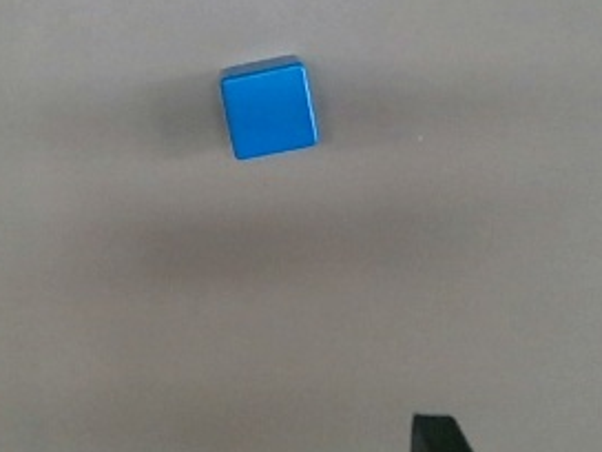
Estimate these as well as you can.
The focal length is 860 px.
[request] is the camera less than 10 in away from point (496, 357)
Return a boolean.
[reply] false
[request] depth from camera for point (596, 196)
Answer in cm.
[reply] approx. 57.6 cm
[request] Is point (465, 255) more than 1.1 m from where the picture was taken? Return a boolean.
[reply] false
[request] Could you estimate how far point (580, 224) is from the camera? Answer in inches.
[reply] approx. 22.9 in
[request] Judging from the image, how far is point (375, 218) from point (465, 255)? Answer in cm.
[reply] approx. 6.6 cm
